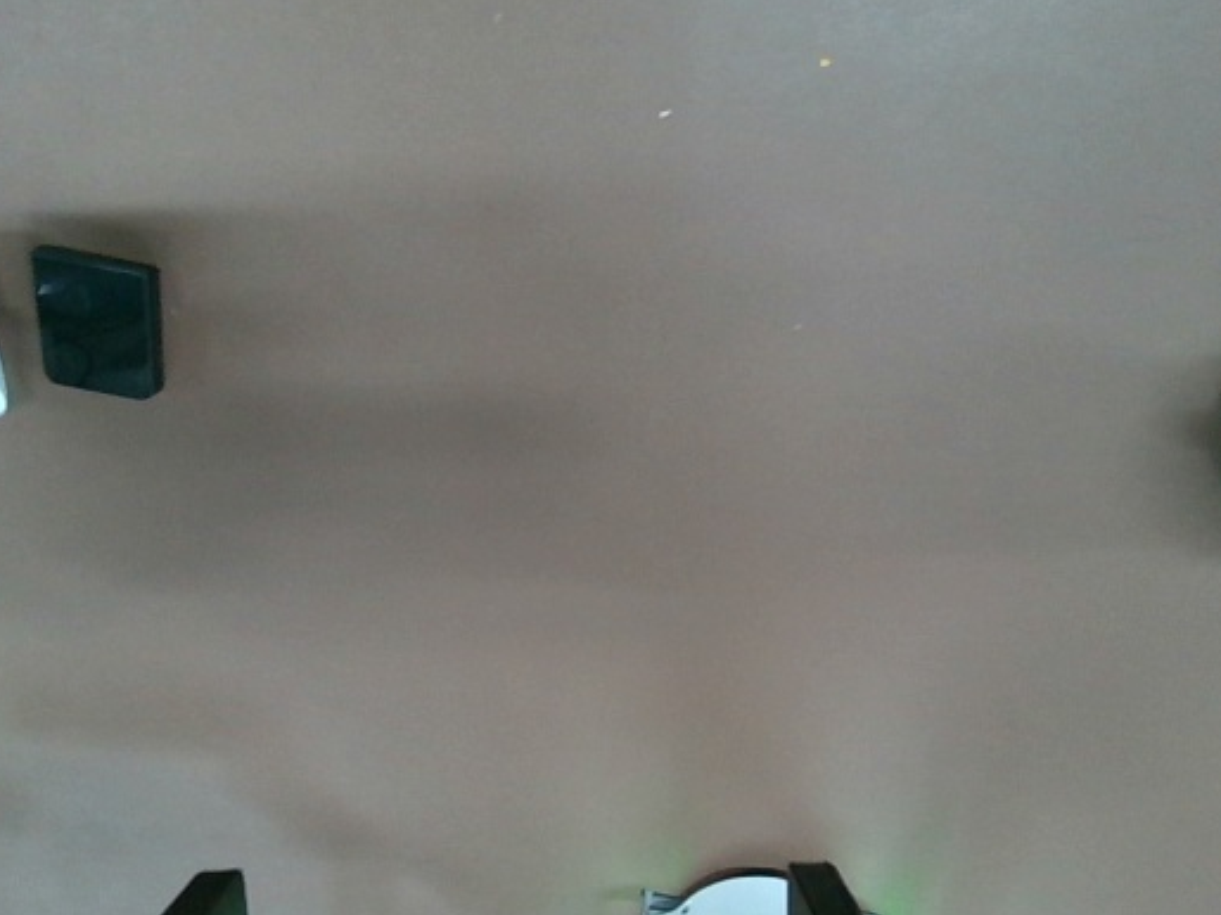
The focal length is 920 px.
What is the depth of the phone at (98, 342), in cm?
57.1
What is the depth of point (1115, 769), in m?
0.640
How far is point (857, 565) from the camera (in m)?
0.590
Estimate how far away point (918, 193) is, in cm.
48.4
